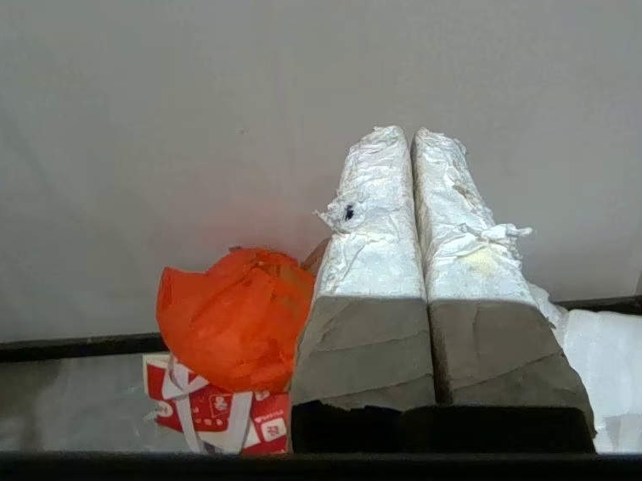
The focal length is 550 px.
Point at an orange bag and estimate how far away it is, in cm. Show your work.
Pixel: (232, 310)
Opposite edges: (214, 383), (245, 249)
Size in pixels = sqrt((245 - 214)^2 + (383 - 249)^2) = 138 px
Actual size: about 18.6 cm
Depth = focal length * actual size / size in pixels = 550 * 18.6 / 138 = 74.1 cm
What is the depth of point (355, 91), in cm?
66.0
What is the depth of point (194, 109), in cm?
66.8
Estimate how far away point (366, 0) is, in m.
0.586
